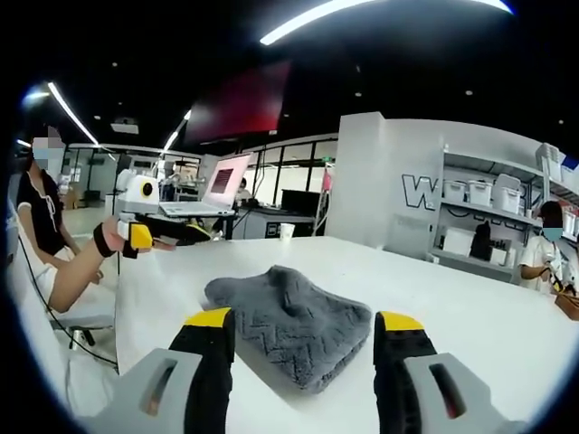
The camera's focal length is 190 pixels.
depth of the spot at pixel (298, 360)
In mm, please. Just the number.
148
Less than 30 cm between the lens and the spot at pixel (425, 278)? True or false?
False
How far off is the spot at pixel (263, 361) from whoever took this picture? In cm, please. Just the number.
19.0
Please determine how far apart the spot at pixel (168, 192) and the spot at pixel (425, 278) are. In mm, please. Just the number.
5277
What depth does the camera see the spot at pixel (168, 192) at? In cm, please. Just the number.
405.1
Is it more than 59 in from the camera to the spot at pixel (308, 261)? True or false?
False
